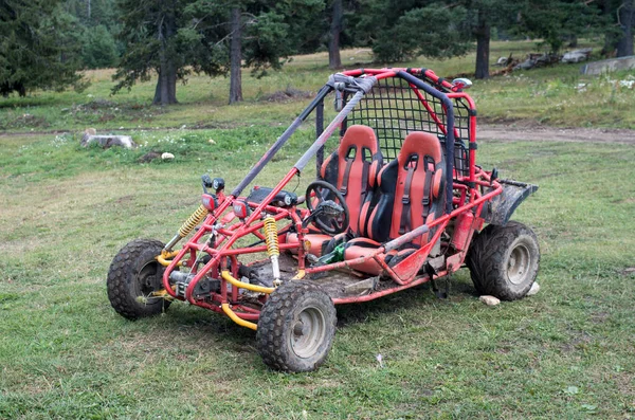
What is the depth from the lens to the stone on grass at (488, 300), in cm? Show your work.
Opposite edges: (478, 297), (500, 303)
True size across the view ≈ 20.7 cm
Size in pixels = √((500 - 478)² + (303 - 297)²) = 23 px
Focal length ≈ 770 px
Depth = focal length × true size / size in pixels = 770 × 20.7 / 23 = 693.0 cm
